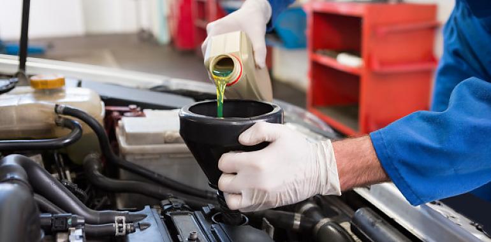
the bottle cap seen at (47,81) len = 58mm
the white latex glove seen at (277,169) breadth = 109mm
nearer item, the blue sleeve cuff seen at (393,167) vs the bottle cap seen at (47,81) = the blue sleeve cuff
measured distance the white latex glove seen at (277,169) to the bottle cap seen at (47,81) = 489mm
